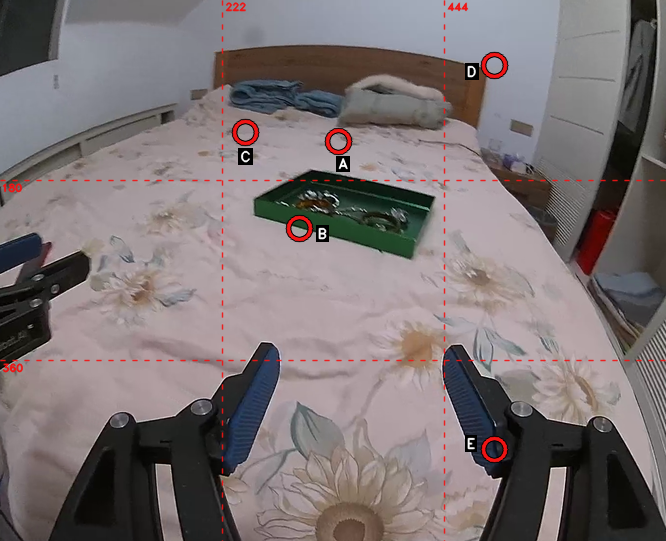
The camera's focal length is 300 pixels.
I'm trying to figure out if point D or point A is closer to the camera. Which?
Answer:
Point A.
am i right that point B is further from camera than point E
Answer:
Yes.
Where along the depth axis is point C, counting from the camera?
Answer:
~1224 mm.
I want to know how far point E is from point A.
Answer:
~1206 mm.
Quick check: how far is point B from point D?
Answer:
~1850 mm.
